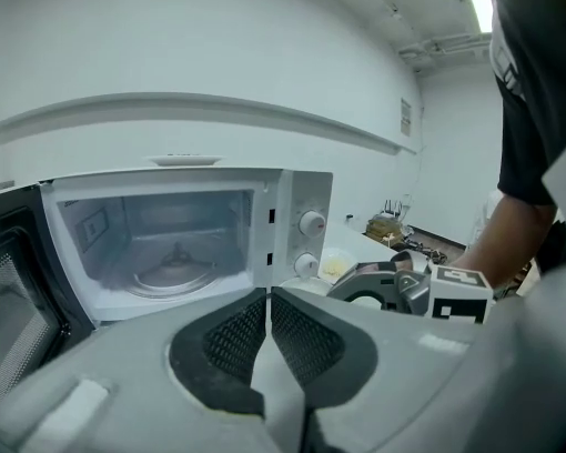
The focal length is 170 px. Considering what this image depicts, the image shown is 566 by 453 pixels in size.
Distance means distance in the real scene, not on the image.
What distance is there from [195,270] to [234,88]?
123.5 cm

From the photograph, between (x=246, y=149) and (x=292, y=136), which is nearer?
(x=246, y=149)

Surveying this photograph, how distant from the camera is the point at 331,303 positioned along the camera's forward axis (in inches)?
3.36

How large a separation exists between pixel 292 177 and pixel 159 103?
4.298 feet

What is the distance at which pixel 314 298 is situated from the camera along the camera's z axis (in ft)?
0.305

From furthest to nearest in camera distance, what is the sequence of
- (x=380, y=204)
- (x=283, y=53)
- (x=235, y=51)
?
1. (x=380, y=204)
2. (x=283, y=53)
3. (x=235, y=51)

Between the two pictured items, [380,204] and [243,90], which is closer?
[243,90]

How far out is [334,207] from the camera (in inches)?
76.68

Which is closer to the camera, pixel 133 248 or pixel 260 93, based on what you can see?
pixel 133 248

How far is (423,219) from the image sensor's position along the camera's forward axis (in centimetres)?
276.9

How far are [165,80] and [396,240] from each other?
315.7cm

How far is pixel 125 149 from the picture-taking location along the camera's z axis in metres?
0.818

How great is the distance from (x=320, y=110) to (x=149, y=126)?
142.3cm

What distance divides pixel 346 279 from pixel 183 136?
52.26 inches

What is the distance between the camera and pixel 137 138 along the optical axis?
83.1 centimetres

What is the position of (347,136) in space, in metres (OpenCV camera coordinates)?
(0.763, -1.023, 1.702)

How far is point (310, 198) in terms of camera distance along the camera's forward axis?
248 mm

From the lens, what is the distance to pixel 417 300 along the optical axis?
0.136 m

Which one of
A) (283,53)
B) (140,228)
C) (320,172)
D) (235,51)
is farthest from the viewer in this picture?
(283,53)

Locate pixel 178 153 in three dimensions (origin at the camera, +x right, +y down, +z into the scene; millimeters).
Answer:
(-766, -519, 1018)

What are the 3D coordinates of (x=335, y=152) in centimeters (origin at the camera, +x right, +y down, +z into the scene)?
(58.8, -79.9, 169.2)

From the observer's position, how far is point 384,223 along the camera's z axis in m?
2.278

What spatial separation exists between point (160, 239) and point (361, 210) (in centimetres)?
234.7
